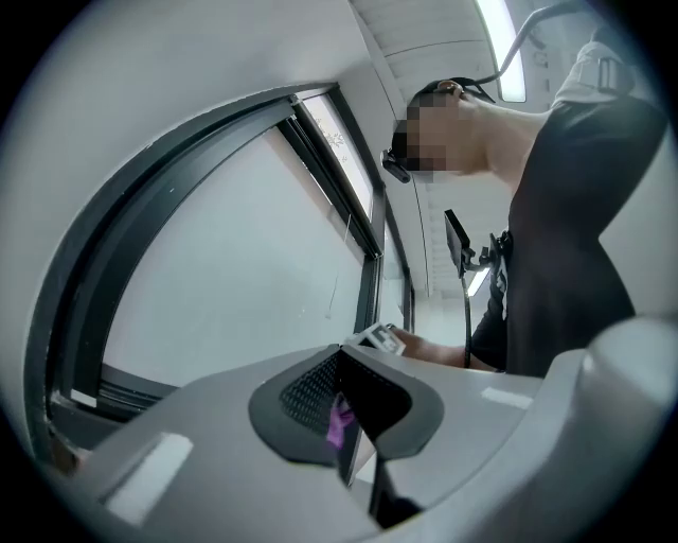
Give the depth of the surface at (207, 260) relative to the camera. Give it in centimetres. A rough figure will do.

25 centimetres

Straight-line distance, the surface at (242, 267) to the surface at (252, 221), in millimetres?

115 millimetres

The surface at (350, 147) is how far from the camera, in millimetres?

911 millimetres

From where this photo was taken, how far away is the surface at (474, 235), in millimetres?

1519 millimetres

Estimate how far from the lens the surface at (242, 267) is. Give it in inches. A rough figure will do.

13 inches

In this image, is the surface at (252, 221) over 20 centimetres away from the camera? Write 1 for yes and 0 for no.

1

